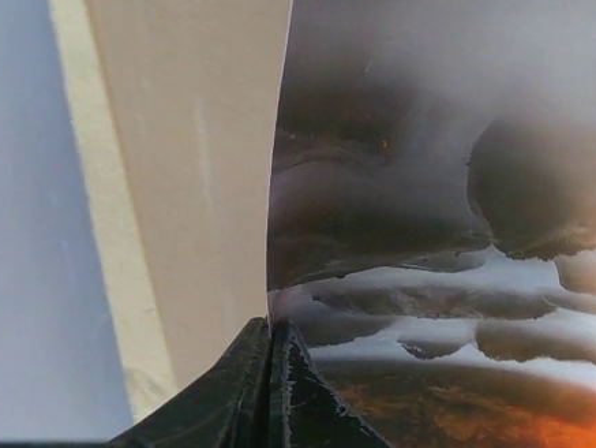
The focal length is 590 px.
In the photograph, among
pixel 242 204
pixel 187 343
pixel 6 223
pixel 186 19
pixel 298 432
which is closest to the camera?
pixel 298 432

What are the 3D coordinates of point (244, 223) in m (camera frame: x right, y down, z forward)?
(-0.019, 0.000, 0.216)

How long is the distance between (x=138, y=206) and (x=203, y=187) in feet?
0.131

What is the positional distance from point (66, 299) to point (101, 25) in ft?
0.475

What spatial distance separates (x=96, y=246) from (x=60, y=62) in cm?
8.8

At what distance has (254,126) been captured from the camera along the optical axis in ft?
0.630

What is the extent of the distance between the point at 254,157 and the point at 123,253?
3.85 inches

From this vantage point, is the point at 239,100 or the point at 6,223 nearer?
the point at 239,100

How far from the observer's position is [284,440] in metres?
0.075

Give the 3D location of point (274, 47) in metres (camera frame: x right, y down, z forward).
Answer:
(-0.007, -0.052, 0.174)

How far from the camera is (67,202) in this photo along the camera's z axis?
0.266 metres

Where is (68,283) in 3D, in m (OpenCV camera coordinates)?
(-0.112, 0.029, 0.288)

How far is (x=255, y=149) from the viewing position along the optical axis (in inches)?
7.71

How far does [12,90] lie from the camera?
232 millimetres

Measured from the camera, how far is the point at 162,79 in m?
0.202

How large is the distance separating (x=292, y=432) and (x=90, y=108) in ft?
0.605

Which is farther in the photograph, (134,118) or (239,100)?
(134,118)

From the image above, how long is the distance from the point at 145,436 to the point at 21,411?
0.825 feet

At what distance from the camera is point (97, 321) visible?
303 millimetres

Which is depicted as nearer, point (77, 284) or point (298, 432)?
point (298, 432)

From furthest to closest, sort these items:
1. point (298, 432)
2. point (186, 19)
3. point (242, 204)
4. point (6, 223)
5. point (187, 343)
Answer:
point (187, 343) → point (6, 223) → point (242, 204) → point (186, 19) → point (298, 432)

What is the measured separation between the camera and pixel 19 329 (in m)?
0.273

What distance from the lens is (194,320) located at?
260 mm
